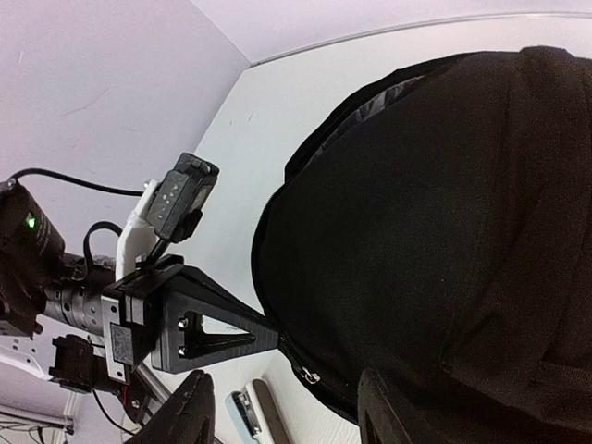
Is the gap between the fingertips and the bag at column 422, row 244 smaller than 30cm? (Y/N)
Y
